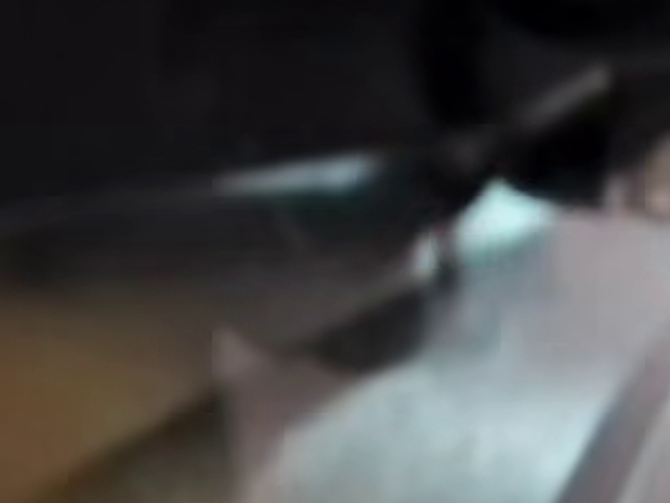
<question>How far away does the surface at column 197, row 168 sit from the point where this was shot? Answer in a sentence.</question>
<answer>The z-distance from the camera to the surface at column 197, row 168 is 7.9 cm.</answer>
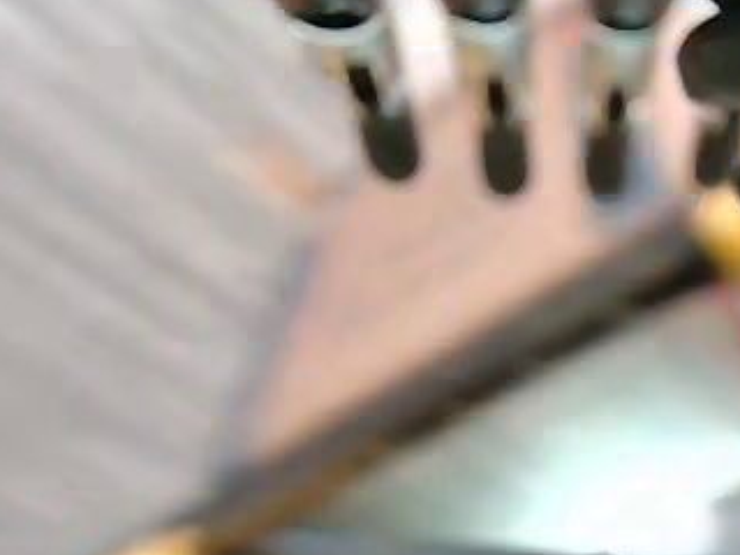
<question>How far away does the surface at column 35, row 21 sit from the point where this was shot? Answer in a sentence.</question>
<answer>The z-distance from the camera to the surface at column 35, row 21 is 96.7 cm.</answer>
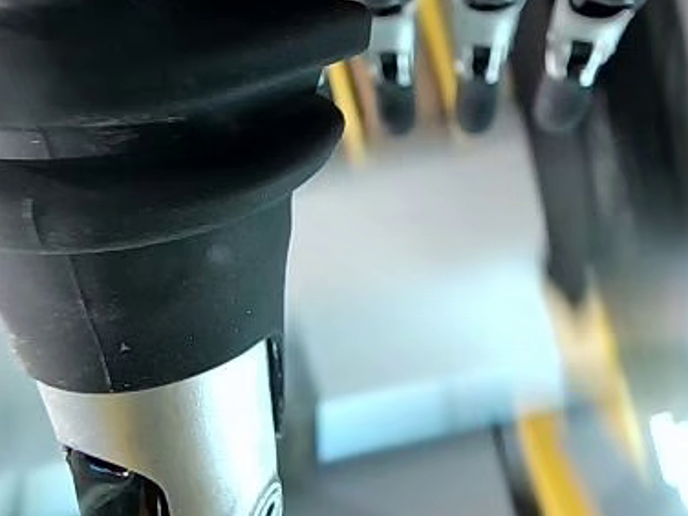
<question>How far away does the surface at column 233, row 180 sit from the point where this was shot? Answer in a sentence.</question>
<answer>The z-distance from the camera to the surface at column 233, row 180 is 6.6 cm.</answer>
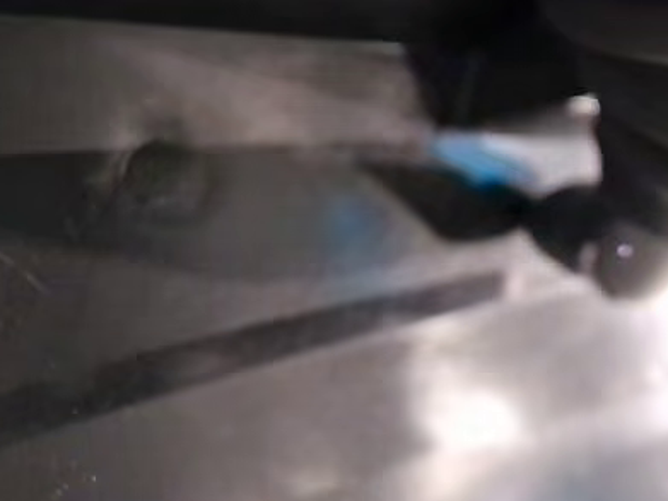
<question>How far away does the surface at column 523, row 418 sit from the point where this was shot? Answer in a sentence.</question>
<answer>The z-distance from the camera to the surface at column 523, row 418 is 11.1 cm.</answer>
